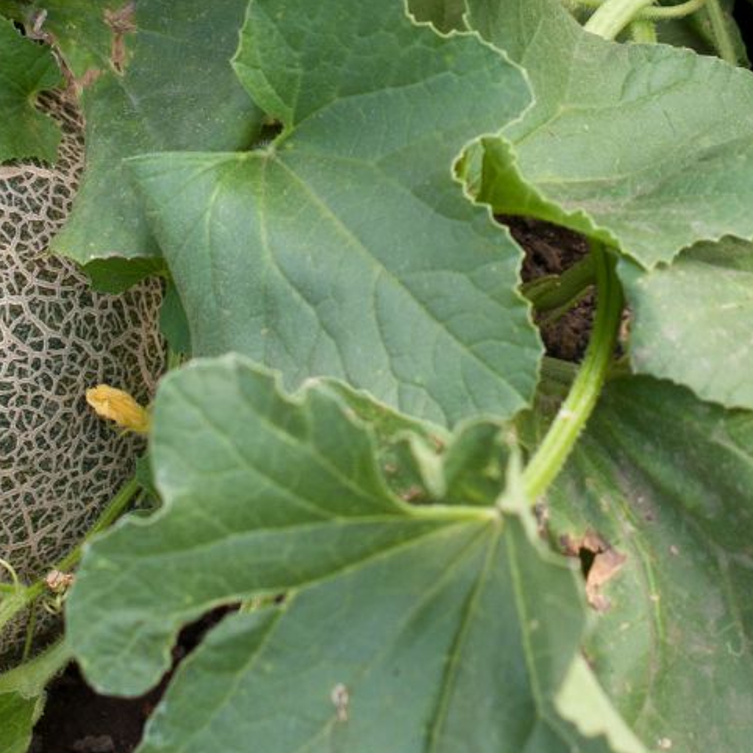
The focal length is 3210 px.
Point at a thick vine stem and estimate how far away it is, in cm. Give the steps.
Location: (580, 383)
Edge pixels: (539, 499), (610, 255)
Apparent size = √((610 − 539)² + (499 − 255)²) = 254 px
Physical size ≈ 5.5 cm
Distance from the camera = focal length × physical size / apparent size = 3210 × 5.5 / 254 = 69.5 cm
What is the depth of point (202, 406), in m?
0.620
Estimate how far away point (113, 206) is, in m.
0.734
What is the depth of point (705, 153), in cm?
70.7
